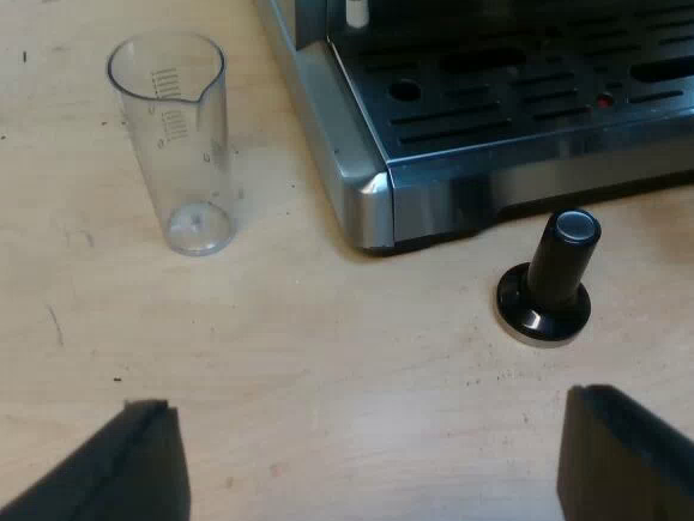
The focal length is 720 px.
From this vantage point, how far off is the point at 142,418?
104 millimetres or so.
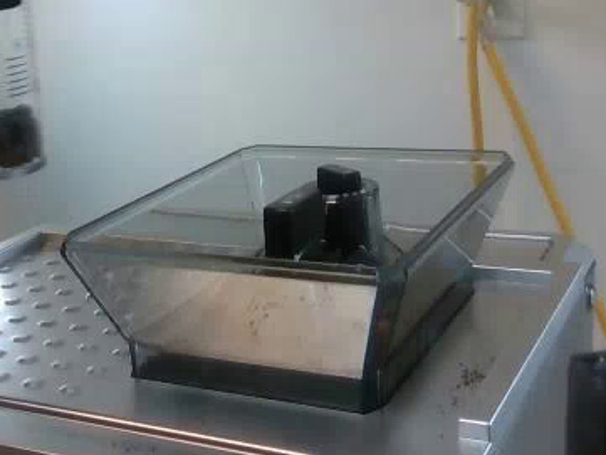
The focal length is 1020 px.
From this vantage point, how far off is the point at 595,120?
1110 millimetres or so.
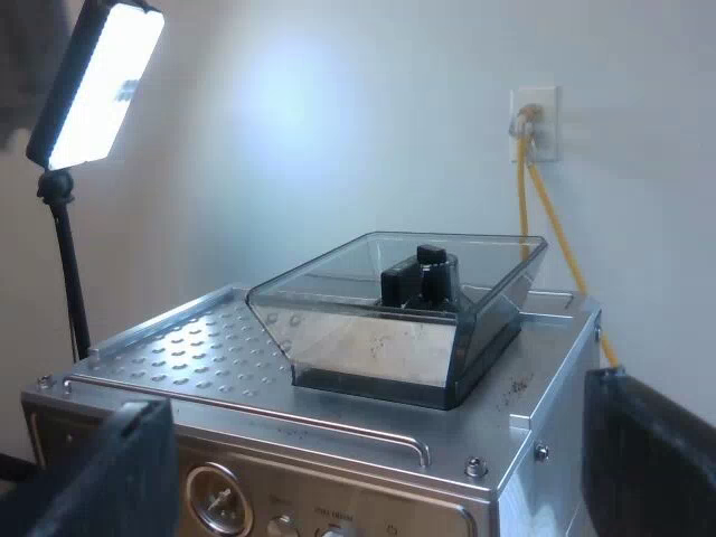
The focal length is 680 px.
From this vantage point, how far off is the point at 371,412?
349 millimetres or so.
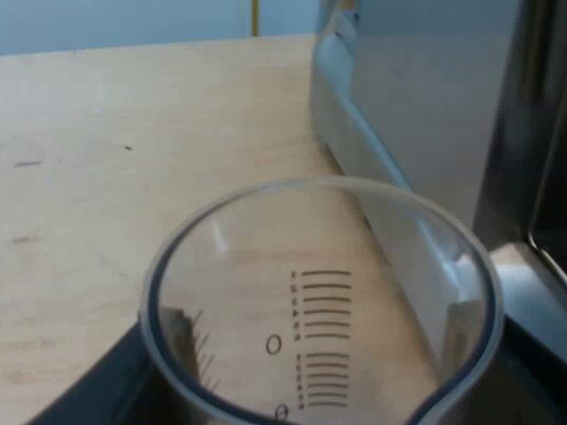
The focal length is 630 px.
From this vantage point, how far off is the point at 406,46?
215 millimetres or so.
